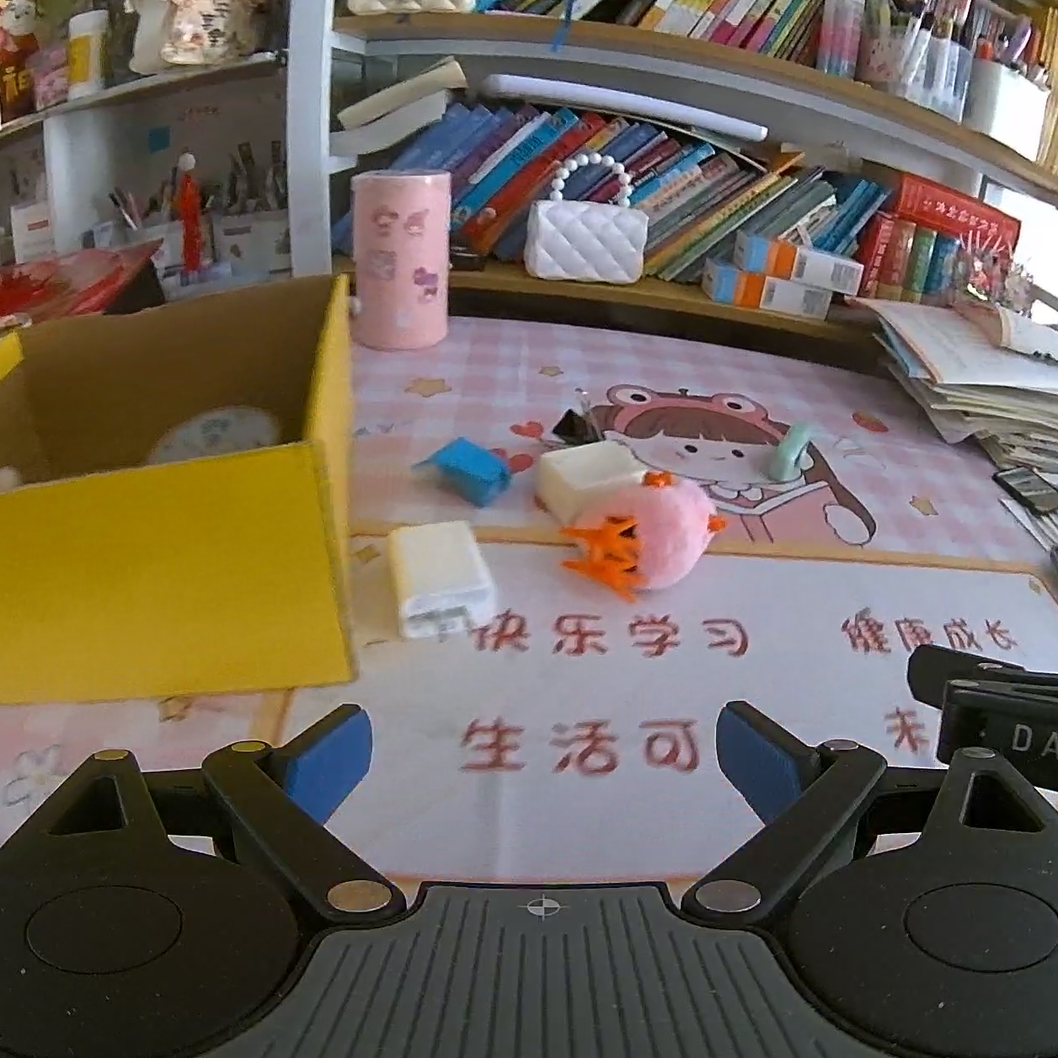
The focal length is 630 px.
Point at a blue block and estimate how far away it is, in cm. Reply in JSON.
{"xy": [469, 470], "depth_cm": 35.8}
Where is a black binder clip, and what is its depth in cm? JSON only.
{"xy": [576, 426], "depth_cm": 38.7}
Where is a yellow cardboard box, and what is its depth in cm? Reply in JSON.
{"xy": [115, 561], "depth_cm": 19.0}
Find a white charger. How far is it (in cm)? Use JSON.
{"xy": [440, 578], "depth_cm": 28.4}
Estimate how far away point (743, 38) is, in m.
0.487
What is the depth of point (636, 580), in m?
0.310
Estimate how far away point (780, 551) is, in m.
0.366
